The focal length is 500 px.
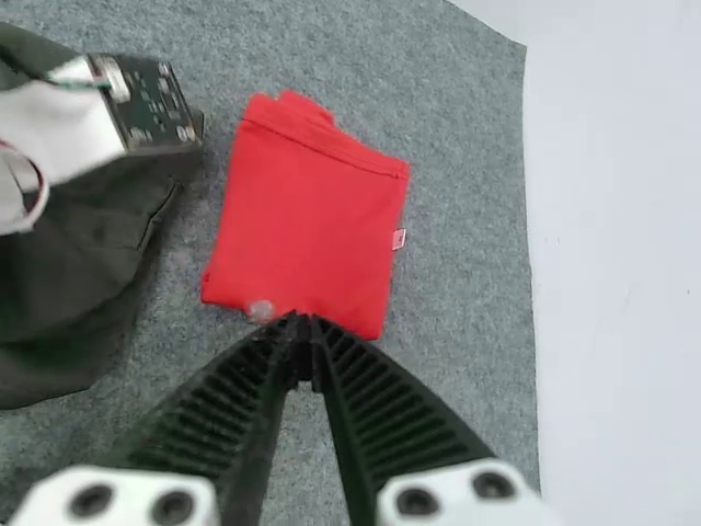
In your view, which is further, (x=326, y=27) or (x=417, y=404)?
(x=326, y=27)

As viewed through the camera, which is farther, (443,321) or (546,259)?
(546,259)

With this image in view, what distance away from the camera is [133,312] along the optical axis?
0.317m

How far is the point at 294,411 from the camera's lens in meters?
0.367

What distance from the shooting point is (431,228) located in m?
0.487

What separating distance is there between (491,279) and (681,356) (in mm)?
176

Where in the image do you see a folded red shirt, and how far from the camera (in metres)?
(308, 219), 0.380 metres

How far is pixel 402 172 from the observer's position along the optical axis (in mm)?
429

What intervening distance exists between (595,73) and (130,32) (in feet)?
1.545

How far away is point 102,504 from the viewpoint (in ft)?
0.239

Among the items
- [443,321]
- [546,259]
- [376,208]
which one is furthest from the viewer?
[546,259]

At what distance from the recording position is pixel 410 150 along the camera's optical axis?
19.31 inches

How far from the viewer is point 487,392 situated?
1.599 ft

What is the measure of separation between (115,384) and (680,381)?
0.442m

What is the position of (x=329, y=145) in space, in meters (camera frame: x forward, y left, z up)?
(0.401, 0.012, 0.090)

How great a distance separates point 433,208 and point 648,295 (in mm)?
211

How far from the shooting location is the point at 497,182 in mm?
559

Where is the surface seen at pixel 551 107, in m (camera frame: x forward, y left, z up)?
(0.589, -0.243, 0.175)
